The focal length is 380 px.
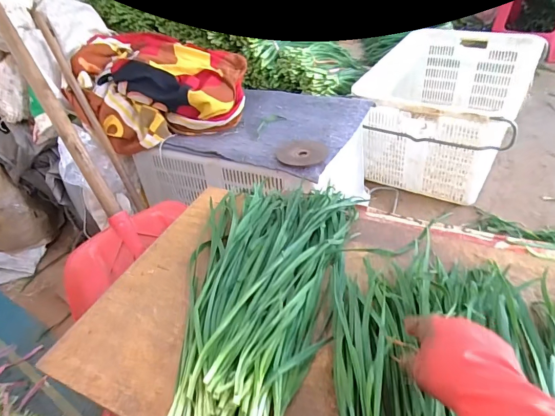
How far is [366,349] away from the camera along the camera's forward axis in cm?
47.1

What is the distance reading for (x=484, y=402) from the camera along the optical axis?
0.293 m

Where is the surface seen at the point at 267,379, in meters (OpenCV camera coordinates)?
(-0.011, 0.199, 0.445)

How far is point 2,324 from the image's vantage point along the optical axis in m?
1.115

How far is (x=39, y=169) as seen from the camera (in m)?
1.252

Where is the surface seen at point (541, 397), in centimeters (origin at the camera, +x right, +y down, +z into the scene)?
(19.4, 13.9, 28.2)

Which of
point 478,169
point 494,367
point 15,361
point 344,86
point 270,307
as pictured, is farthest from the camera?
point 344,86

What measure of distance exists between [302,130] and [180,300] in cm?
61.1

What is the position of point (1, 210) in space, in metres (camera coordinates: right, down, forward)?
(-0.908, 0.009, 1.265)

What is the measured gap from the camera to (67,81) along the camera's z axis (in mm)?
1114

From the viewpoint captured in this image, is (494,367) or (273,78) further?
(273,78)

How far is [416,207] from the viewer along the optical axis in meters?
1.326

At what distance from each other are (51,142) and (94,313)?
800 mm

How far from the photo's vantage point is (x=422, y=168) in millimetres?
1253

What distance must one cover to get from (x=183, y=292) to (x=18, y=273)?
937 millimetres

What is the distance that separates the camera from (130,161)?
119.9cm

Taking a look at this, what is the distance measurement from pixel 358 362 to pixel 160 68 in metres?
0.932

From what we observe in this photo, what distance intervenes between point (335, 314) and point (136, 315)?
1.013 feet

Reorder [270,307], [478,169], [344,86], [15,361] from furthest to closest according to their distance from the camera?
[344,86] → [478,169] → [15,361] → [270,307]

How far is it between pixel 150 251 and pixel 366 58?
1157 mm

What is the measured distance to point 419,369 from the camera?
0.351 m

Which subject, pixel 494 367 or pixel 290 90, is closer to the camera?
pixel 494 367

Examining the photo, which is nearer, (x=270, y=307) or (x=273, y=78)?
(x=270, y=307)
